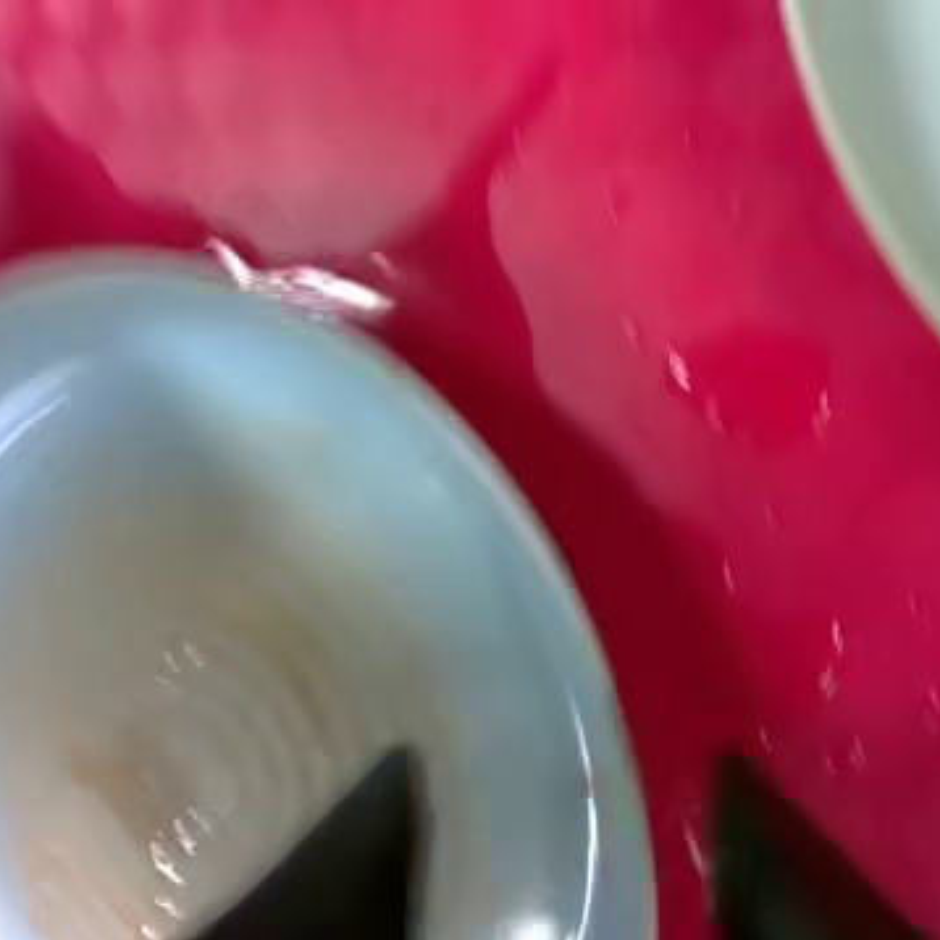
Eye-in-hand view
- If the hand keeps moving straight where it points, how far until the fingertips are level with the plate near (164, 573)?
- 2.3 inches
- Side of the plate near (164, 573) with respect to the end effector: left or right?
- Left
